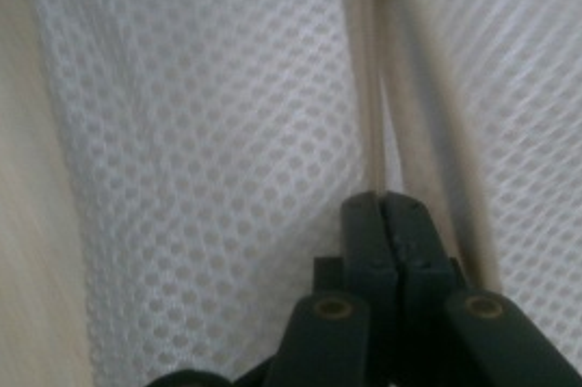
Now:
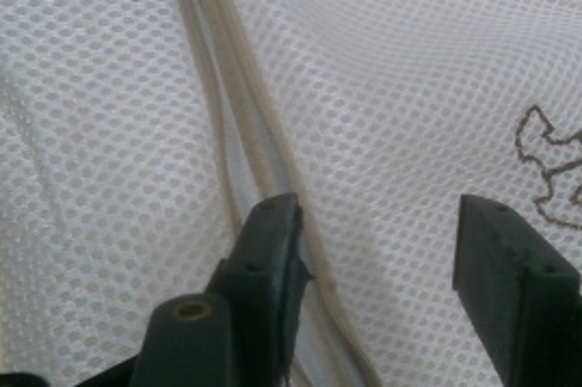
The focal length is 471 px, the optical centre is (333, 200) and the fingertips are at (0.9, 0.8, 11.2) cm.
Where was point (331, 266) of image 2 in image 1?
[500, 267]
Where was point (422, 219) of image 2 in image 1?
out of view
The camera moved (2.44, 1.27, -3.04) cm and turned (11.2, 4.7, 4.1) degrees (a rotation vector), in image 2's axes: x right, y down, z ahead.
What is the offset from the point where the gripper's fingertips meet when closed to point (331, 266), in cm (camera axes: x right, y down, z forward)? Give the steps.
In image 1: (500, 267)
Lens distortion: small
Without the rotation = (500, 267) rotated by (-11.2, -4.7, -4.1) degrees = (472, 350)
Shift in x = 472 - 331 = 141 px
Pixels from centre = 472 - 333 = 139 px
Depth = (focal length * move right - pixels from centre * move ahead) / shift = (471 * 2.44 - 139 * (-3.04)) / 141 = (1149.24 - (-422.56)) / 141 = 1571.8 / 141 = 11.1 cm
Right of the camera = (x - centre x) * depth / focal length = (331 - 333) * 11.1 / 471 = 0.0 cm
Down from the camera = (y - centre y) * depth / focal length = (266 - 200) * 11.1 / 471 = 1.6 cm
From the fingertips = (right, down, depth) - fingertips = (0.0, 1.6, 11.1) - (0.9, 0.8, 11.2) = (-0.9, 0.8, -0.1) cm
Between the fingers? yes
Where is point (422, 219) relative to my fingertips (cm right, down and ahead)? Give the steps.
In image 1: out of view, so can't triangulate
Depth by eye ≈ 13.8 cm
Right of the camera = (x - centre x) * depth / focal length = (422 - 333) * 13.8 / 471 = 2.6 cm
Down from the camera = (y - centre y) * depth / focal length = (219 - 200) * 13.8 / 471 = 0.6 cm
From the fingertips = (right, down, depth) - fingertips = (2.6, 0.6, 13.8) - (0.9, 0.8, 11.2) = (1.7, -0.2, 2.6) cm
Between the fingers? no
